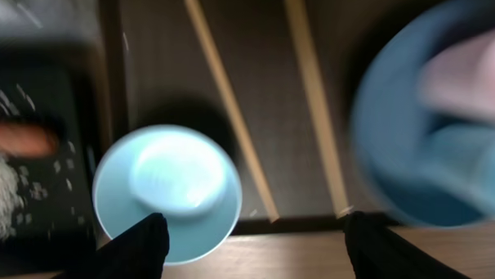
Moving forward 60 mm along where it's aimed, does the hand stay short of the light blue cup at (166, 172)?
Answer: yep
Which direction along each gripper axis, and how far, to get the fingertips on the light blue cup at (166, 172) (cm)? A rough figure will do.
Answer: left 9 cm, down 8 cm, forward 14 cm
